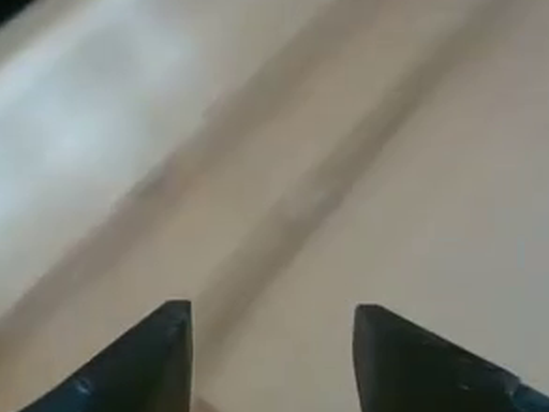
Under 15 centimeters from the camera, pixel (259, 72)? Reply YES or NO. NO
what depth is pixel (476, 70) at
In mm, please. 202 millimeters
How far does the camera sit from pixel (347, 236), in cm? 16.9 centimeters
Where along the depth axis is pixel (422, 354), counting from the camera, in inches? 3.3 inches
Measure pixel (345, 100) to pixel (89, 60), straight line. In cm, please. 11.2 centimeters
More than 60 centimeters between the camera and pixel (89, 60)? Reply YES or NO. NO
